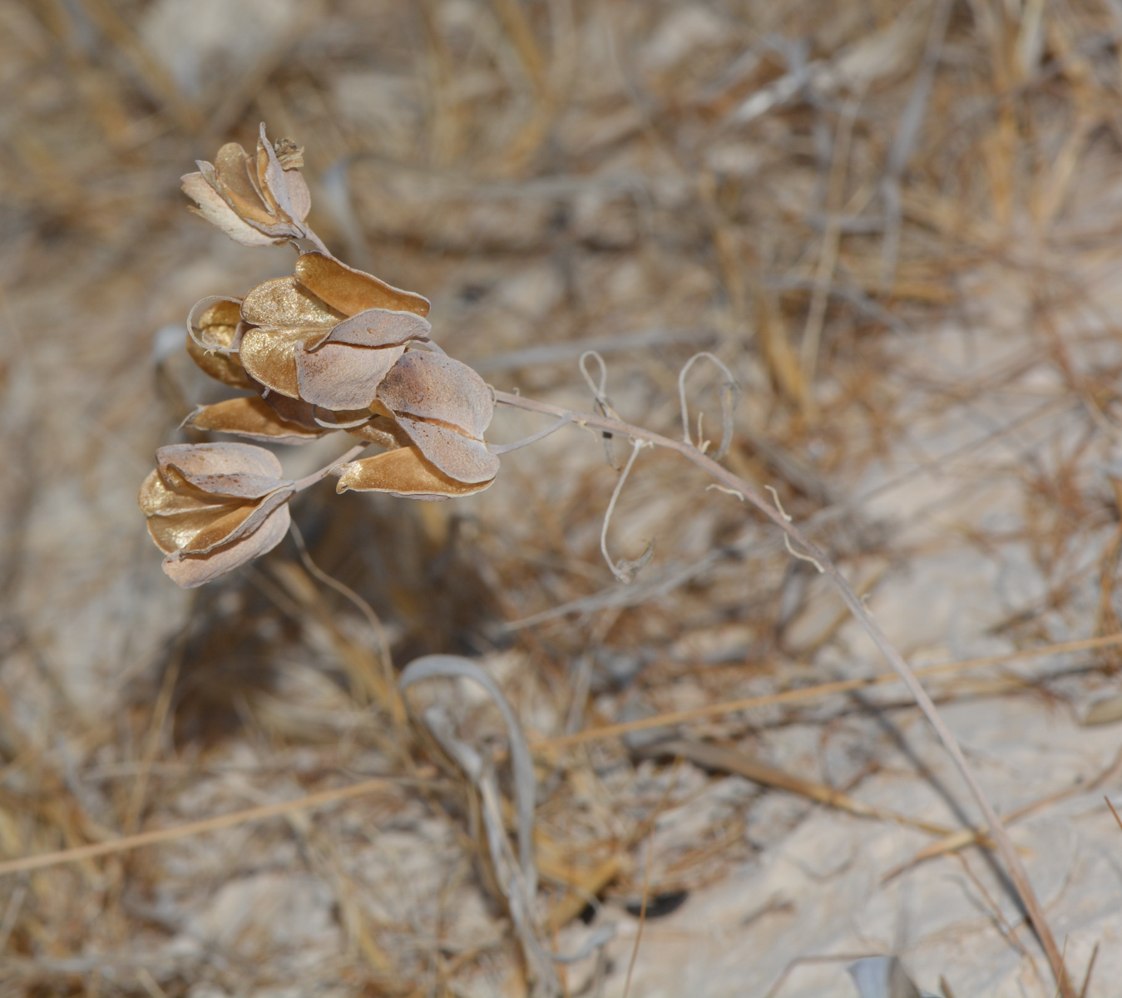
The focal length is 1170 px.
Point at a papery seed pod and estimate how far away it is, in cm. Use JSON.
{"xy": [328, 332], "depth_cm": 9.2}
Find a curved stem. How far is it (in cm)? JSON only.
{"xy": [327, 469], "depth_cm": 9.6}
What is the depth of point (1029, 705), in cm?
14.0
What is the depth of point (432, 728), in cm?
13.3
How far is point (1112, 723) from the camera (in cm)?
13.3
